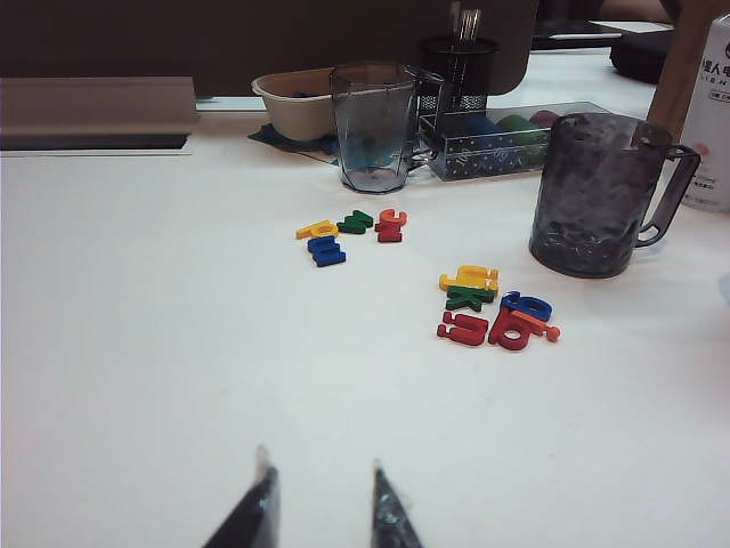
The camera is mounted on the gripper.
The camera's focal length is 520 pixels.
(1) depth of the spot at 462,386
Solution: ~290 mm
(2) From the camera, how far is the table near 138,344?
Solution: ~314 mm
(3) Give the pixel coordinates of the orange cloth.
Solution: orange cloth not visible
